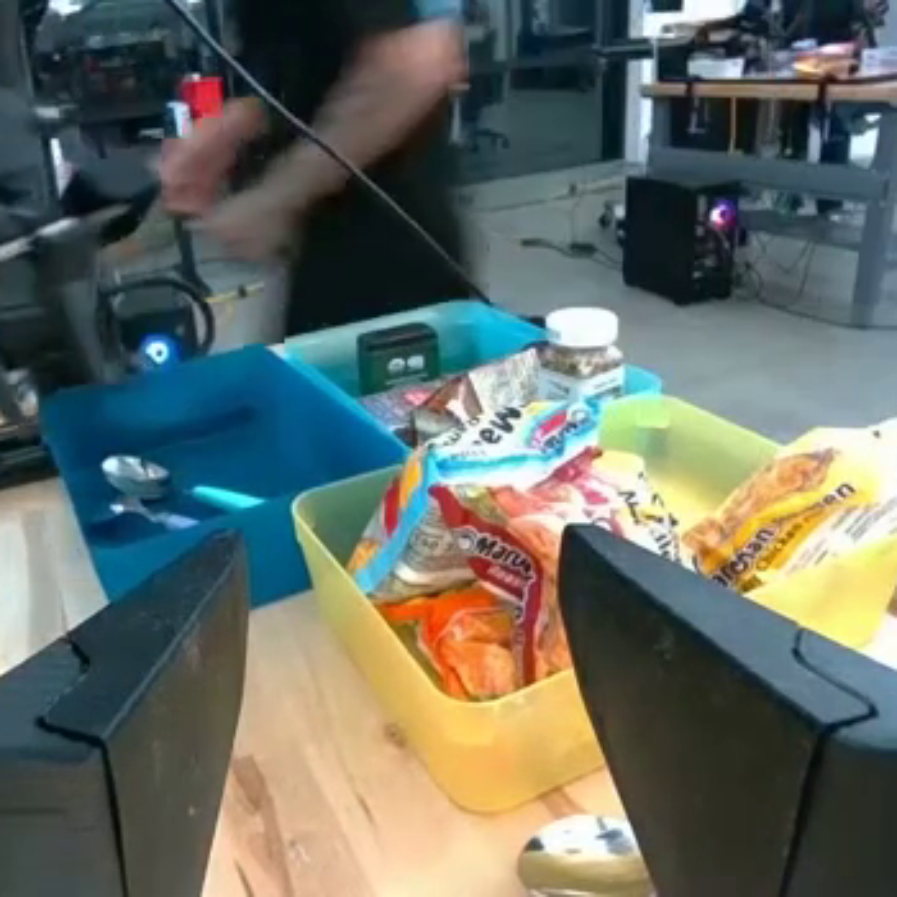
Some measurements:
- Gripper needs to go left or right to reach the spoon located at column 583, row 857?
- My answer: right.
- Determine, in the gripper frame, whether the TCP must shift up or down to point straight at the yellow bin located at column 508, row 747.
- The gripper should go down.
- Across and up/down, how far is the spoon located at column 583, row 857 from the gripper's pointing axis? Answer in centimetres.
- Go 7.4 centimetres right and 18.5 centimetres down.
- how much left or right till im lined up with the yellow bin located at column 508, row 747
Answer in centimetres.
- Approximately 5.3 centimetres right.
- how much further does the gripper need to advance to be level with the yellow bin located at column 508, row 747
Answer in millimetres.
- 157 millimetres along the approach axis.
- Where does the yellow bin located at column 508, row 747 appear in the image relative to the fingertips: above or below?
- The yellow bin located at column 508, row 747 appears below the fingertips in the image.
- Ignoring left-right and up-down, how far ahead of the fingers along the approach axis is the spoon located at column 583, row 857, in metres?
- About 0.123 metres along the axis.
